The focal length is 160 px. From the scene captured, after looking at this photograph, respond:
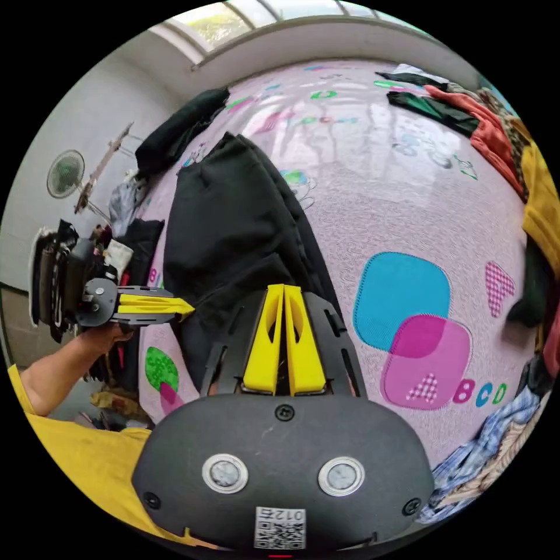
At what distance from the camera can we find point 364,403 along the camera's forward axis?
1.71 inches

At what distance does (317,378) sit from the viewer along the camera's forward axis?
0.195 ft

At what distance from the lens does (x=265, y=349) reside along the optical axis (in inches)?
2.77

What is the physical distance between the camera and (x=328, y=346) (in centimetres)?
7.2

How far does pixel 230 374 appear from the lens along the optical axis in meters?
0.059

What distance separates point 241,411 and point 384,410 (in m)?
0.050

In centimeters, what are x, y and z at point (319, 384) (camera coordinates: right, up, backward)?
(1.5, -4.0, -5.7)

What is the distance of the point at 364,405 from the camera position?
4.3cm

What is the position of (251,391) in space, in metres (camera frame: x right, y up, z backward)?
(-0.012, -0.042, -0.056)

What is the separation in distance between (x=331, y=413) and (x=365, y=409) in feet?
0.041

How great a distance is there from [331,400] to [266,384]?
2.5 cm

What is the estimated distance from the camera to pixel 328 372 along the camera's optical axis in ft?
0.201

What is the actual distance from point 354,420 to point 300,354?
1.43 inches

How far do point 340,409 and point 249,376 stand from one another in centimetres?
3.7

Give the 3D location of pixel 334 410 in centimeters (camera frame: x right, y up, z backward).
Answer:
(1.8, -4.1, -4.3)

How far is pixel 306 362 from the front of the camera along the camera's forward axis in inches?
2.59

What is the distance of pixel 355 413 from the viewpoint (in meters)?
0.041
